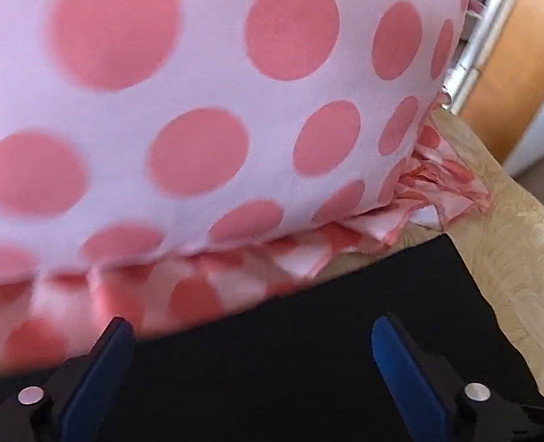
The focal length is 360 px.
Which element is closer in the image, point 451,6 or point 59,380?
point 59,380

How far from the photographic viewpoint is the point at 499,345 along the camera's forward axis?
6.90 inches

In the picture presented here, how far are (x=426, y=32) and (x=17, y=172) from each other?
0.170 meters

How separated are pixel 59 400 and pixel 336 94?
0.131 m

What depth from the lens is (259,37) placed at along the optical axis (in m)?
0.099

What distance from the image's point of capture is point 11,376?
0.113 metres

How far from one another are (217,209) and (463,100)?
4.690 ft

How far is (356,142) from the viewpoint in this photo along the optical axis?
0.497 feet

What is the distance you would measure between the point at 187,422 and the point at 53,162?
108 mm

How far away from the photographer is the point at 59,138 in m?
0.089

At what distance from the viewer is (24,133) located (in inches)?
3.25

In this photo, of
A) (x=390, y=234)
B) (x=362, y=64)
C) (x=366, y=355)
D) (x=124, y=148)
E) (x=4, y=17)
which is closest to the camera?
(x=4, y=17)

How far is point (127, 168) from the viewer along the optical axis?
4.19 inches

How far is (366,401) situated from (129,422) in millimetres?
101

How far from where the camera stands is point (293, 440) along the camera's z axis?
0.127 metres

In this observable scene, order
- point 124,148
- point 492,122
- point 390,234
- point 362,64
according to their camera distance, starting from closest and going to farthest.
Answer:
point 124,148
point 362,64
point 390,234
point 492,122

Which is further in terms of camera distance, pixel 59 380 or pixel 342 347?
pixel 342 347

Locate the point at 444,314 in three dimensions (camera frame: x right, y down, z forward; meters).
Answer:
(0.097, 0.052, 0.182)

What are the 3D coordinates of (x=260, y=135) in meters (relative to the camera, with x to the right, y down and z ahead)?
(-0.004, -0.030, 0.123)

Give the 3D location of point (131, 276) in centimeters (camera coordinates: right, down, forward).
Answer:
(-6.3, 2.5, 15.2)

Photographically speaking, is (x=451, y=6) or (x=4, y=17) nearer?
(x=4, y=17)

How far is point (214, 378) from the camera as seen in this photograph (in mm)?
139

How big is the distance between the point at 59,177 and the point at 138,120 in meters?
0.031
